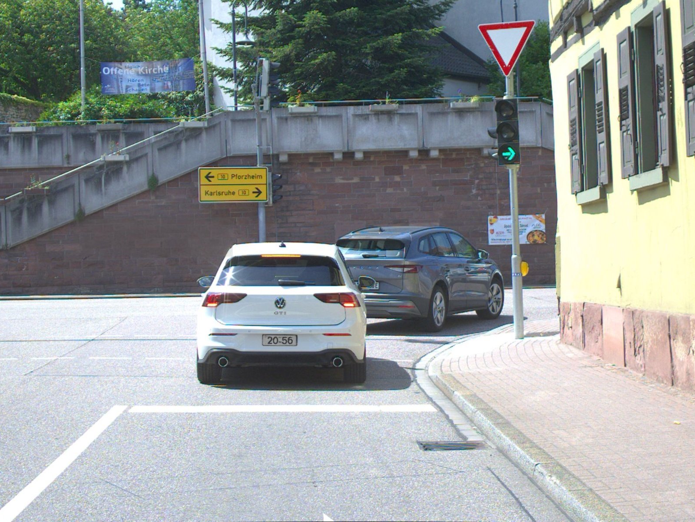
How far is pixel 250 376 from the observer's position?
1457 centimetres

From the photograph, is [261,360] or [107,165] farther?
[107,165]

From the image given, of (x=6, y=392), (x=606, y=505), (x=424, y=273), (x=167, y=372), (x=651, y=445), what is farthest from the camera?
(x=424, y=273)

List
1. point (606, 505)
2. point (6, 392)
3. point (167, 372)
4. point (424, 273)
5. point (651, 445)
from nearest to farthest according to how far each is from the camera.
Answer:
point (606, 505)
point (651, 445)
point (6, 392)
point (167, 372)
point (424, 273)

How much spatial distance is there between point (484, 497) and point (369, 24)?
137 feet

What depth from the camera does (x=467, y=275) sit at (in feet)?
77.2

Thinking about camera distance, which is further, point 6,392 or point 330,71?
point 330,71

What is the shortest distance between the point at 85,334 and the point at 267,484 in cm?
1367

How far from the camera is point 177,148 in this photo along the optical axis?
143 ft

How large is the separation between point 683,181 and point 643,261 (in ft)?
6.59

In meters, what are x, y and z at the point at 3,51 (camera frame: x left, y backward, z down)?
(14.62, -63.17, -8.80)

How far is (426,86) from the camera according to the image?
53.5 meters

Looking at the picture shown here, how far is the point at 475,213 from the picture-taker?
44.0m

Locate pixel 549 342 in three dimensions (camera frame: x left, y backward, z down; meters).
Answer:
(-2.60, -19.15, 1.04)

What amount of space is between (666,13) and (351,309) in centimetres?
414

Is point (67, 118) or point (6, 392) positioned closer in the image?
point (6, 392)

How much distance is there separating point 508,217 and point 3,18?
1105 inches

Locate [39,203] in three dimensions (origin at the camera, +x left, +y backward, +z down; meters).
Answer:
(9.01, -43.53, -1.66)

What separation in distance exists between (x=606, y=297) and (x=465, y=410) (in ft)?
13.1

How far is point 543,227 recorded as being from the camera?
4399 centimetres

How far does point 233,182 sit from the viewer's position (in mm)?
43076

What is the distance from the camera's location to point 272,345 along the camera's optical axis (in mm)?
14589

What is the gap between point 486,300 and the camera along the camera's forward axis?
24.4m
